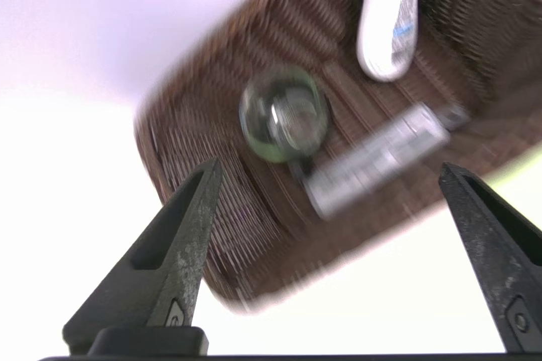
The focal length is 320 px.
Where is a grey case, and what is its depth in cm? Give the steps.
Pixel: (386, 150)
Edges: (310, 201), (439, 119)
Apparent size = √((439 - 310)² + (201 - 119)²) = 153 px
Actual size ≈ 14.0 cm
Depth = focal length × actual size / apparent size = 320 × 14.0 / 153 = 29.3 cm
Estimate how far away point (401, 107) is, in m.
0.292
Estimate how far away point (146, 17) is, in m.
0.346
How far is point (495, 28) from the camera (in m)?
0.218
